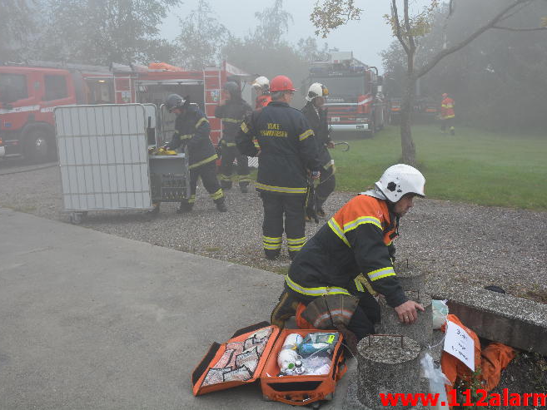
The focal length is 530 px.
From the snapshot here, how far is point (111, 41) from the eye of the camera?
26690 mm

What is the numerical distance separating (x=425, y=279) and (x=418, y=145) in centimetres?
1490

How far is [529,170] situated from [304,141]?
8331mm

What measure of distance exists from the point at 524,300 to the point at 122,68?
46.3 ft

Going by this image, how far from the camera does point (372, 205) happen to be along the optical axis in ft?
10.5

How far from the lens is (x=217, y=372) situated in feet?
10.3

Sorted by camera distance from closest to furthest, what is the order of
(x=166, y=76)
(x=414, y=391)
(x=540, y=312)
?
1. (x=414, y=391)
2. (x=540, y=312)
3. (x=166, y=76)

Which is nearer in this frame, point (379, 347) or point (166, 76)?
point (379, 347)

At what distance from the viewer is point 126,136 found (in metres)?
7.36

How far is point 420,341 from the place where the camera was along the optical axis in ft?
10.7

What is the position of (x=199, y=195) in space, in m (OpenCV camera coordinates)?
(-1.32, -0.16, 9.49)

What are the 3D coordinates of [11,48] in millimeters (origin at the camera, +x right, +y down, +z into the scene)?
(-13481, -8047, 27564)

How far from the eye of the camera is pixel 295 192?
540cm

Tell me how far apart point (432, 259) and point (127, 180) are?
429 centimetres

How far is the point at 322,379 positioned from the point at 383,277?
68 cm

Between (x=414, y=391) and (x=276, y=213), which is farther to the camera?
(x=276, y=213)

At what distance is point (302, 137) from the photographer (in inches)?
214

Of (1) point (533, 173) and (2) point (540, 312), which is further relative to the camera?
(1) point (533, 173)

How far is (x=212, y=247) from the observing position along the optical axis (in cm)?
631

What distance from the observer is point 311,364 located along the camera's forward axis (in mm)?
3069

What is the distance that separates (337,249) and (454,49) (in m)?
8.85

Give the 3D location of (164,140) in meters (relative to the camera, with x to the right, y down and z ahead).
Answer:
(-2.53, -1.51, 12.38)

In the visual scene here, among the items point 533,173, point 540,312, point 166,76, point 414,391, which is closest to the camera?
point 414,391
